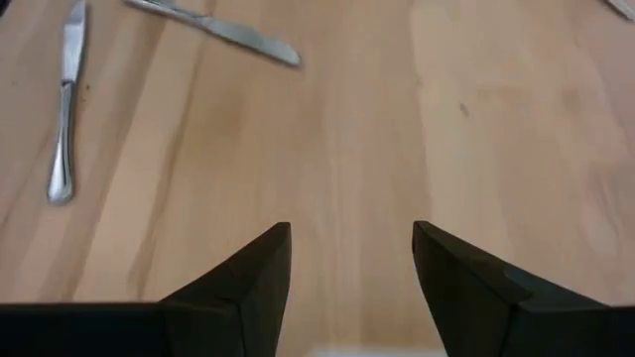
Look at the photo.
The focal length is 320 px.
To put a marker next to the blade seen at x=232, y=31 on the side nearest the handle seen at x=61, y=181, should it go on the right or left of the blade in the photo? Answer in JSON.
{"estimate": "left"}
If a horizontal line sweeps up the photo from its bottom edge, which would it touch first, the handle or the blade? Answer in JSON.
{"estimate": "the handle"}
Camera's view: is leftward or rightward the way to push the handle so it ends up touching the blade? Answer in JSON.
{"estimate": "rightward"}
